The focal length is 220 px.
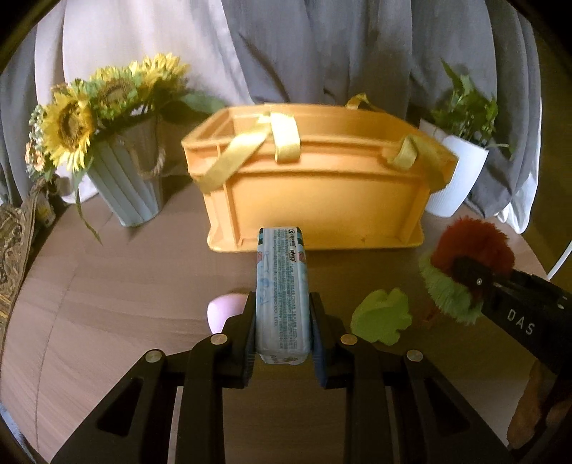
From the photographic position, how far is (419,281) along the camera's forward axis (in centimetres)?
23.4

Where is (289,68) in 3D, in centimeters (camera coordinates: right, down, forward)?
(0.9, -29.7, 28.9)

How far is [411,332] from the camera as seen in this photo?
188 mm

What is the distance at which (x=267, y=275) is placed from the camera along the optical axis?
0.355 ft

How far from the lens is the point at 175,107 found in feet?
0.92

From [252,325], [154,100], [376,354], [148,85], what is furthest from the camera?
[154,100]

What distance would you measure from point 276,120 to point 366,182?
0.357 ft

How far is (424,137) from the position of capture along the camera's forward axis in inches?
8.70

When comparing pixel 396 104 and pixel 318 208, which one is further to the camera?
pixel 396 104

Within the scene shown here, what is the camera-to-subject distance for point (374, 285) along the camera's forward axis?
233 mm

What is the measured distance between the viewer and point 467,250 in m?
0.13

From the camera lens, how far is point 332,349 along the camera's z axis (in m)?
0.07

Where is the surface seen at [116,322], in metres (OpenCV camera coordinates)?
(-0.196, 0.093, 0.190)

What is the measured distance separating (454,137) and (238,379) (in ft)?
1.21

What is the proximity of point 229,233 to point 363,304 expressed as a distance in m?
0.16

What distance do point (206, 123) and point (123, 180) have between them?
146mm

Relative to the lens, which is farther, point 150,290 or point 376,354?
point 150,290

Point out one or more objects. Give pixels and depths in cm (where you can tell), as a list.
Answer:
- orange basket (315,193): 21.7 cm
- round wooden table (107,286): 22.4 cm
- pink sponge egg (223,314)
- sunflower vase (125,186): 25.2 cm
- pale blue tissue pack (281,286): 10.5 cm
